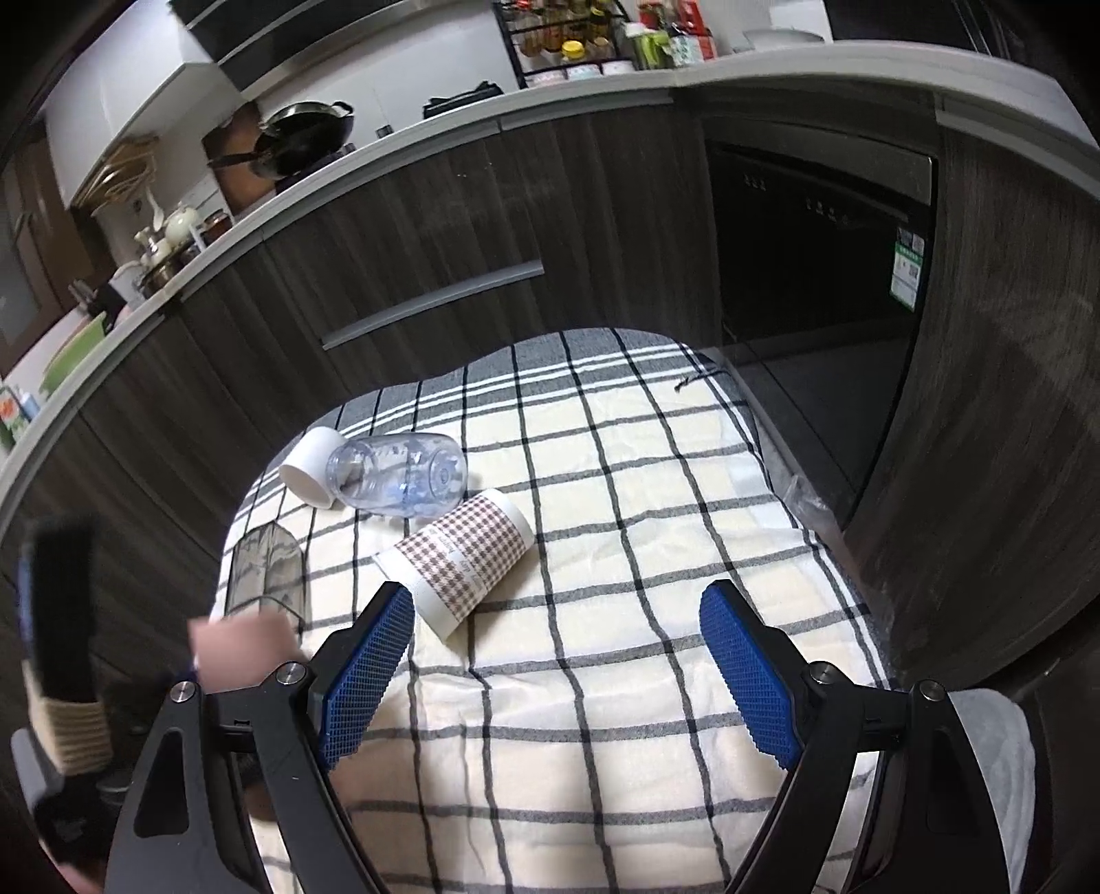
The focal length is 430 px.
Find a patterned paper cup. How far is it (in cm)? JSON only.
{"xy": [456, 557], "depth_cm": 24.8}
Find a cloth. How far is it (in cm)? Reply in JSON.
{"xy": [570, 743], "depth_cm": 20.5}
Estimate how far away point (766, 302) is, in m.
0.692
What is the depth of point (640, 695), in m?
0.215
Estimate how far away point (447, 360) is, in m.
1.031
